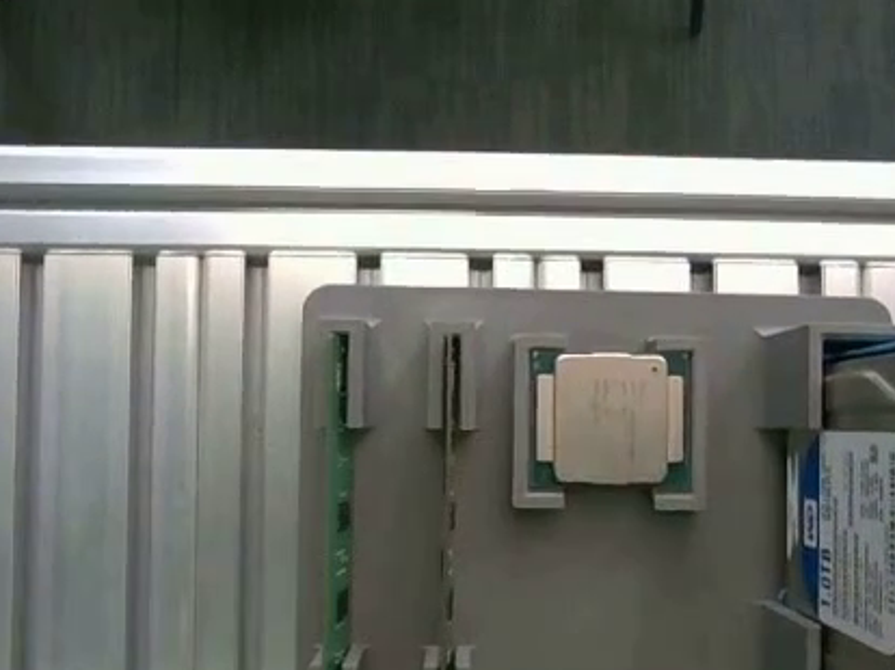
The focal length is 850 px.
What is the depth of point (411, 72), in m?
1.16
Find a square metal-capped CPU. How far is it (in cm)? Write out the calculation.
Position in the image: (612, 403)
Opposite edges: (609, 355), (609, 485)
Apparent span = 485 - 355 = 130 px
Real span: about 4.3 cm
Distance from the camera = focal length * real span / apparent span = 850 * 4.3 / 130 = 28.1 cm
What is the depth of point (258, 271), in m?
0.30
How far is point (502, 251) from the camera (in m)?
0.31
